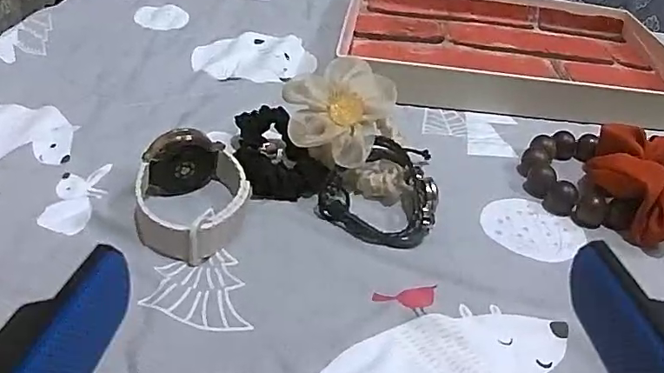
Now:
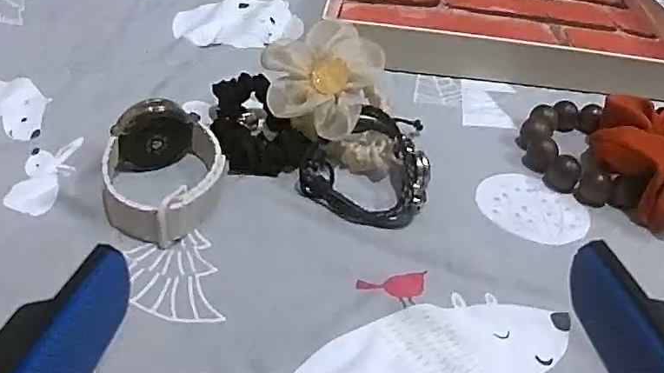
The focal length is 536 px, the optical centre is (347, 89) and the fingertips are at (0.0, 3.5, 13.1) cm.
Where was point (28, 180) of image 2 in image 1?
[60, 202]
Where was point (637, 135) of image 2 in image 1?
[630, 161]
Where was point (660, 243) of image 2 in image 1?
[651, 259]
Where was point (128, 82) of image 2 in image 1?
[153, 112]
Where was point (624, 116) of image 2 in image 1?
[618, 145]
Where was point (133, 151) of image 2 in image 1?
[162, 177]
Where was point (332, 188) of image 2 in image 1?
[348, 211]
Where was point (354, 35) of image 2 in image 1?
[368, 71]
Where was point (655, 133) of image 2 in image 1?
[647, 159]
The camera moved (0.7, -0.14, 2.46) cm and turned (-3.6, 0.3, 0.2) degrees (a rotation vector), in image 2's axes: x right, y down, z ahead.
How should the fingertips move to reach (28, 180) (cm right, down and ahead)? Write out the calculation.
Same point in image 1: (60, 202)
Lens distortion: too large to triangulate
Depth by eye ≈ 24.6 cm
Right of the camera ≈ -17.0 cm
Down from the camera ≈ 4.9 cm
From the fingertips = (right, down, depth) − fingertips = (-17.0, 4.9, 24.6) − (0.0, 3.5, 13.1) = (-17.0, 1.4, 11.5) cm
Between the fingers? no
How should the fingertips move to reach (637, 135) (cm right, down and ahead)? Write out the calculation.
Same point in image 1: (630, 161)
Lens distortion: too large to triangulate
Depth by eye ≈ 26.0 cm
Right of the camera ≈ 15.7 cm
Down from the camera ≈ 2.5 cm
From the fingertips = (right, down, depth) − fingertips = (15.7, 2.5, 26.0) − (0.0, 3.5, 13.1) = (15.7, -1.0, 12.9) cm
Between the fingers? no
